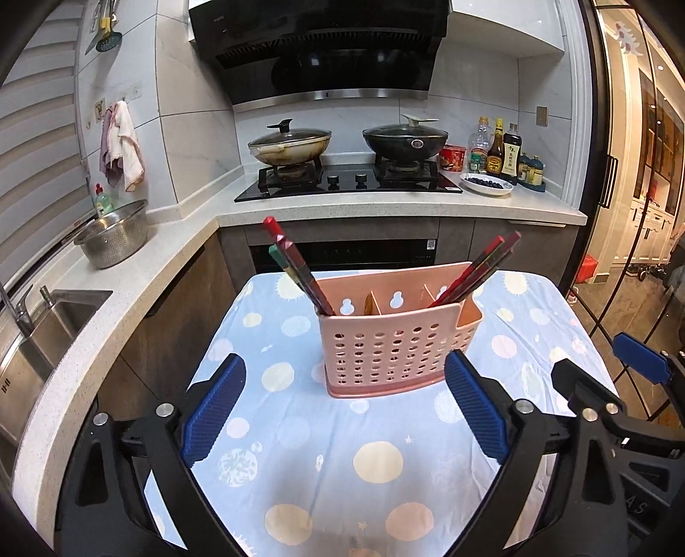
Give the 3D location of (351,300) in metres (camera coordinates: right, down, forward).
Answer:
(0.010, 0.024, 0.292)

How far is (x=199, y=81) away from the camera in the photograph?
0.687 meters

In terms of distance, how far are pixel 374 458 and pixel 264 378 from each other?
18.0 cm

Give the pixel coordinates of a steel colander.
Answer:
(113, 236)

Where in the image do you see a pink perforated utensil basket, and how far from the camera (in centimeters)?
(398, 343), 25.4 centimeters

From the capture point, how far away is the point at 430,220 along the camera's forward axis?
0.733 meters

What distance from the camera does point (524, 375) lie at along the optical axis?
11.79 inches

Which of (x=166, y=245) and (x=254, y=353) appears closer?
(x=254, y=353)

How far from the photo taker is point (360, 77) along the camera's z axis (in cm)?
86.5

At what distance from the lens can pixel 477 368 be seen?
1.066 ft

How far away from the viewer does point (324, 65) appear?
2.649 feet

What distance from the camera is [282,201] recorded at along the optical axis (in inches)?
29.94

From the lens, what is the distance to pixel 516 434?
0.057 m

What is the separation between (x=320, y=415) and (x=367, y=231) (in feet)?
1.863

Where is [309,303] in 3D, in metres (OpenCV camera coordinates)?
(-0.059, 0.044, 0.457)

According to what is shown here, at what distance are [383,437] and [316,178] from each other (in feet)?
2.845

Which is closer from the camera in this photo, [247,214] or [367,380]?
[367,380]

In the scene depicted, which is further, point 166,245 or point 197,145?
point 197,145

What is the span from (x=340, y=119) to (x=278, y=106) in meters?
0.301

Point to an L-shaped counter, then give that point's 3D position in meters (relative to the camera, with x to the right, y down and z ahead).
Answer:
(385,206), at (0.118, -0.197, 0.701)

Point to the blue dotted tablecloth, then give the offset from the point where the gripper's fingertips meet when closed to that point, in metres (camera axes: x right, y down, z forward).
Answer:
[299, 433], offset (-0.050, 0.146, 0.136)

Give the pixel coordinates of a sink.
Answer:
(51,317)
